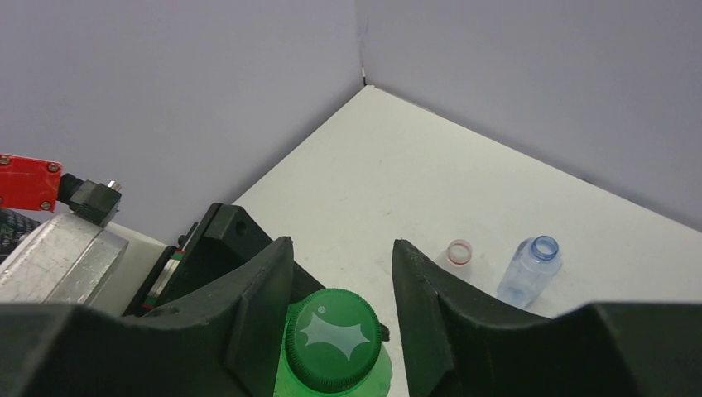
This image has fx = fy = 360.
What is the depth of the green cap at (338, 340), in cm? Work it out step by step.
Physical size ≈ 2.9 cm
Endpoints: (286, 340), (381, 340)
Size in the image = 381 - 286 = 95 px
Depth = focal length * physical size / size in the image = 360 * 2.9 / 95 = 11.0 cm
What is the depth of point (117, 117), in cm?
52.5
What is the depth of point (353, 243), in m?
0.687
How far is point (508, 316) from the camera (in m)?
0.068
